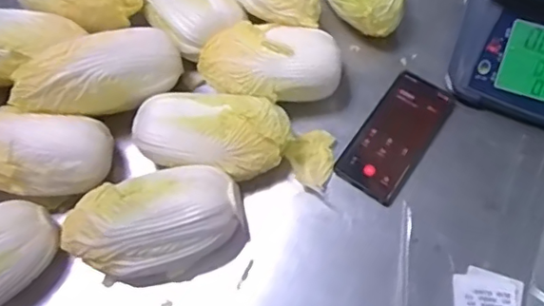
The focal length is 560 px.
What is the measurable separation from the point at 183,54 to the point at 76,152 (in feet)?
0.57

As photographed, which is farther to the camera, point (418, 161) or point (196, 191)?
point (418, 161)

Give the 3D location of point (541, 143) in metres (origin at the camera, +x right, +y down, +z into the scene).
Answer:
(0.330, -0.011, 0.663)

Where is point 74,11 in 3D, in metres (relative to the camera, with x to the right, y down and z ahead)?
(-0.241, -0.177, 0.708)

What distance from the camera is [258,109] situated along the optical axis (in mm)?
643

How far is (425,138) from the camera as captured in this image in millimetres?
678

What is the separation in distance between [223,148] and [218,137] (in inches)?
0.56

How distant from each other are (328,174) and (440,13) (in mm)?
287

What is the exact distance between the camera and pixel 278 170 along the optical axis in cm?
67.3

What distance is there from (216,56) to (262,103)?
85mm

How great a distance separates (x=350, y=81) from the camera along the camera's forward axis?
735 mm

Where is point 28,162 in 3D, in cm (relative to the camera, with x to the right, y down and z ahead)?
(-24.9, 0.7, 61.8)

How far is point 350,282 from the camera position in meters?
0.63

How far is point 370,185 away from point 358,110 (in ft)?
0.36

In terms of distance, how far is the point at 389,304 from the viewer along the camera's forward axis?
61.7 centimetres

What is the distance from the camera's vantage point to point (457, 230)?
25.16 inches

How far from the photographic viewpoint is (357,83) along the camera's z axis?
2.401 ft

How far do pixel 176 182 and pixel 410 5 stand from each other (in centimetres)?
41.6

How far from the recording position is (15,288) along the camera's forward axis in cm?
61.5

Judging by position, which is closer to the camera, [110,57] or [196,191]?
[196,191]
